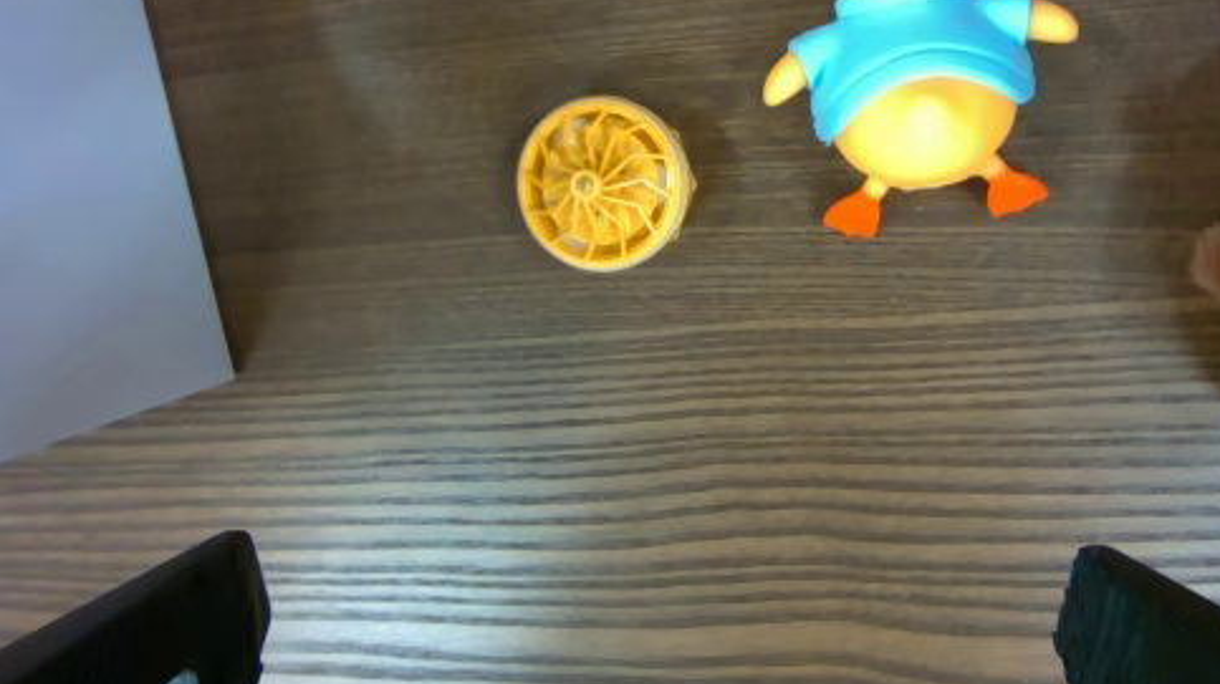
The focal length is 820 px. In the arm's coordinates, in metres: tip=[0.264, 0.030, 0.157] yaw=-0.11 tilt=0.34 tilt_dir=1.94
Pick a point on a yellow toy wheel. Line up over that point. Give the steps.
Yellow toy wheel: at (602, 177)
Where the gripper would land: (766, 319)
Gap right in the image ≈ -0.047 m
Gap up in the image ≈ 0.044 m
Image right, in the arm's axes = (cos(yaw), sin(yaw)) = (cos(-0.11), sin(-0.11)) = (0.994, -0.110)
Image up, in the arm's axes = (-sin(yaw), cos(yaw)) = (0.110, 0.994)
Move = gap right · image right + gap up · image up = -0.047 · (0.994, -0.110) + 0.044 · (0.110, 0.994) = (-0.042, 0.049) m
Goal = tip + move = (0.264, 0.030) + (-0.042, 0.049) = (0.222, 0.079) m
Distance to move = √((-0.042)² + 0.049²) = 0.065 m
Lined up to begin with (within 0.02 m)? 0.065 ≥ 0.02, so no
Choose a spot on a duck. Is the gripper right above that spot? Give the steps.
Duck: at (918, 76)
Where the gripper would land: (766, 319)
Gap right in the image ≈ 0.038 m
Gap up in the image ≈ 0.070 m
Image right, in the arm's axes = (cos(yaw), sin(yaw)) = (cos(-0.11), sin(-0.11)) = (0.994, -0.110)
Image up, in the arm's axes = (-sin(yaw), cos(yaw)) = (0.110, 0.994)
Move = gap right · image right + gap up · image up = 0.038 · (0.994, -0.110) + 0.070 · (0.110, 0.994) = (0.045, 0.065) m
Goal = tip + move = (0.264, 0.030) + (0.045, 0.065) = (0.309, 0.095) m
Distance to move = √(0.045² + 0.065²) = 0.079 m
Lined up (within 0.02 m)? 0.079 ≥ 0.02, so no
